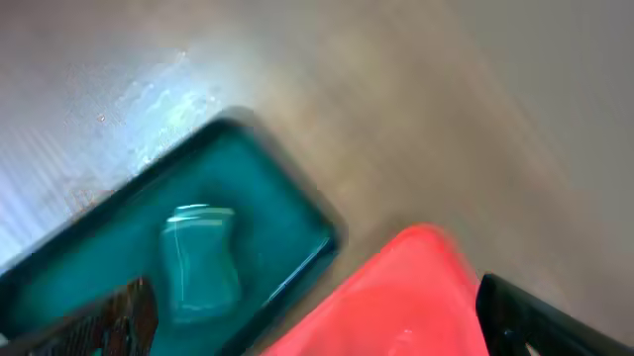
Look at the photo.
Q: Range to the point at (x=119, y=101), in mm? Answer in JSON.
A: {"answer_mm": 327}
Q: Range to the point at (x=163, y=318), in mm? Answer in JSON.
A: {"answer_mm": 307}
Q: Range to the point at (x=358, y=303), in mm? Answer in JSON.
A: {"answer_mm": 367}
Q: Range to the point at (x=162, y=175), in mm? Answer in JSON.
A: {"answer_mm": 327}
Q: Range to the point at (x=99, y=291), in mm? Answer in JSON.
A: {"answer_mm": 295}
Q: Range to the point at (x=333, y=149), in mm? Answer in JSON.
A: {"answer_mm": 392}
